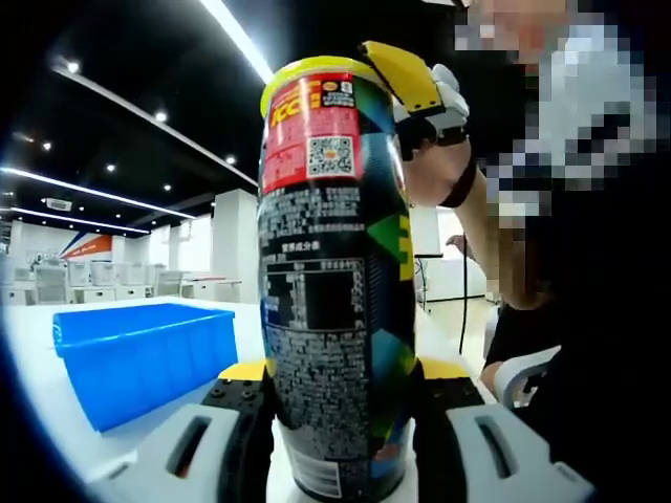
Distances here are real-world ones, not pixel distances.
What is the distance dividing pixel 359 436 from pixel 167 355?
0.185m

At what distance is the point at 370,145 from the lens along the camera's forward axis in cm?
7.0

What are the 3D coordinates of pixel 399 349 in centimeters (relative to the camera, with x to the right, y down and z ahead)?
(2.0, 3.4, 7.2)

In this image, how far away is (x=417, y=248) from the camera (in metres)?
4.100

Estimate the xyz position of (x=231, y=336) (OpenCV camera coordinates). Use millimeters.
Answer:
(-141, 102, 238)

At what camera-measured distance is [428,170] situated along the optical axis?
19.3cm

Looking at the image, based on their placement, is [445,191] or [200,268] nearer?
[445,191]

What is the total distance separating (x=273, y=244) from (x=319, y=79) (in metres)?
0.069

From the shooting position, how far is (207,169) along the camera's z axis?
10.885ft

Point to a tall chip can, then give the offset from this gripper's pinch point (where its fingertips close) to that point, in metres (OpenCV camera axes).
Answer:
[330,293], offset (-0.001, -0.039, -0.060)

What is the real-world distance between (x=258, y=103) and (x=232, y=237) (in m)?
2.671

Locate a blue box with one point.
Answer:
(143, 356)

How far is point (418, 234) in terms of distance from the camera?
4.116 meters

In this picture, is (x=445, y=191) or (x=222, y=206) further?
(x=222, y=206)

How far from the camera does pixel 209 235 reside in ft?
15.712

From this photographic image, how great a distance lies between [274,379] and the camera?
0.076m

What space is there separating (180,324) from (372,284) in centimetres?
19.7

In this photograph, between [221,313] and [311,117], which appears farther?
[221,313]

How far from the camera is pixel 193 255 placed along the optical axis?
481.3 cm
